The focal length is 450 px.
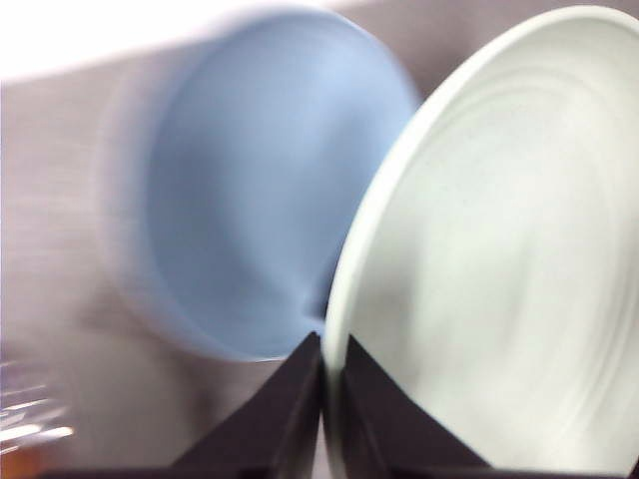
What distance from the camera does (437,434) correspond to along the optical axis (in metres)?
0.08

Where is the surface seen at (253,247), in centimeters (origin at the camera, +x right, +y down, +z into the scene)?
(-4.5, 0.6, 27.2)

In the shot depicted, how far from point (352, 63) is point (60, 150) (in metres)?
0.46

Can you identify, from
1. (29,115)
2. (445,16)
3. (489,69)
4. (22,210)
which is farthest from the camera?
(29,115)

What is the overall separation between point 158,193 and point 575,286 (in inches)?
7.47

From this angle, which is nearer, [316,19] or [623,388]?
[623,388]

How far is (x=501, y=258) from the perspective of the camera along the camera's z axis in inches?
6.30

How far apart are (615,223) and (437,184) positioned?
93 millimetres

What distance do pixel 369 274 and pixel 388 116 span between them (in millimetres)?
174

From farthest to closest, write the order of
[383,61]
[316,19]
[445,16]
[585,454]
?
[445,16] → [383,61] → [316,19] → [585,454]

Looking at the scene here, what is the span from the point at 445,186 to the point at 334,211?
0.16 meters

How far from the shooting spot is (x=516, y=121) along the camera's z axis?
0.480 ft

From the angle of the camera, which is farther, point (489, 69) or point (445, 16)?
point (445, 16)

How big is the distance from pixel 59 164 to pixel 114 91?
0.364 ft

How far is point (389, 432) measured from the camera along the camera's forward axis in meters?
0.08

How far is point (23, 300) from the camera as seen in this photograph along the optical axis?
1.584ft

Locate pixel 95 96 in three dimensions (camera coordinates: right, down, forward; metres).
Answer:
(-0.292, -0.178, 0.569)

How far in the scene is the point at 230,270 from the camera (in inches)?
10.35

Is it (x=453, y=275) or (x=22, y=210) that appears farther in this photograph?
(x=22, y=210)

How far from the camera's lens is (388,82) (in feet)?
0.86

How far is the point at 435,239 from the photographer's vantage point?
0.470 ft

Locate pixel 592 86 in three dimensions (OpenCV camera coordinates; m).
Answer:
(0.090, -0.052, 0.154)

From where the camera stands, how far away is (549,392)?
0.18 meters
